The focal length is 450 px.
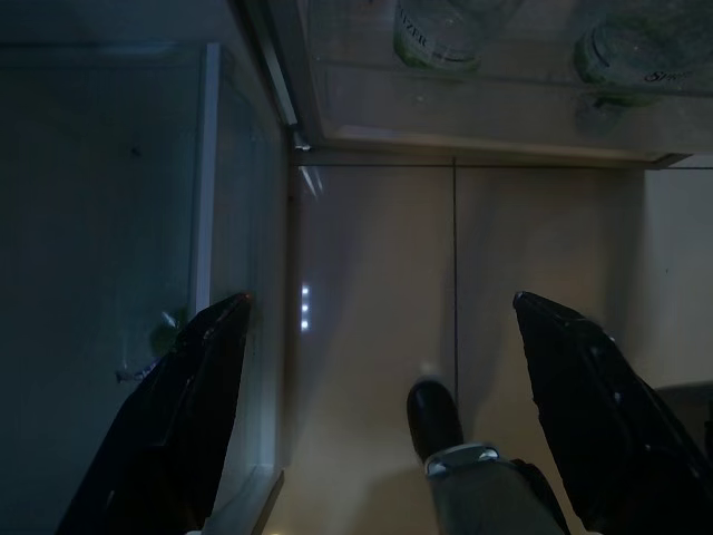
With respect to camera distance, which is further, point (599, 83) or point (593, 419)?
point (599, 83)

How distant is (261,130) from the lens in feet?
1.721

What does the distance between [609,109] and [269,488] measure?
0.562 metres

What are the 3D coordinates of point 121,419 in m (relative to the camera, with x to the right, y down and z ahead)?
(-0.037, 0.024, 0.070)

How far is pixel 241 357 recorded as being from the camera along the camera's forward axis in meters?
0.103

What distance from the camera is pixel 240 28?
1.161 feet

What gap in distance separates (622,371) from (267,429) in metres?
0.567

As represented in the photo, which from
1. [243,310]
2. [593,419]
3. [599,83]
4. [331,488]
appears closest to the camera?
[593,419]

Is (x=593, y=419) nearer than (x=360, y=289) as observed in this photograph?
Yes

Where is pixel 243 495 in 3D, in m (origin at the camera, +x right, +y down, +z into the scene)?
(-0.131, 0.261, 0.506)

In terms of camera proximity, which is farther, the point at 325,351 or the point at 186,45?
the point at 325,351

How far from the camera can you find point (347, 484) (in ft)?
2.102

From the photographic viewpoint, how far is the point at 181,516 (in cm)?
7.3

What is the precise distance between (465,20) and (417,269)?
1.344ft

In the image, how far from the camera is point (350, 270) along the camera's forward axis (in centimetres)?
66.8

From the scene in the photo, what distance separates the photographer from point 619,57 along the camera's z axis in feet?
1.072

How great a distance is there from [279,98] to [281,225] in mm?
170

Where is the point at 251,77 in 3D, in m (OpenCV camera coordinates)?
(-0.105, -0.187, 0.438)

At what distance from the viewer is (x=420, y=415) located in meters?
0.620

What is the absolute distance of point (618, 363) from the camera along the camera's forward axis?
76mm

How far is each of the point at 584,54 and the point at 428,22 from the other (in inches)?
4.99

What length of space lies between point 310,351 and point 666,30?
533 millimetres

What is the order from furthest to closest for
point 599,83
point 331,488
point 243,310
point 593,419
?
point 331,488 → point 599,83 → point 243,310 → point 593,419
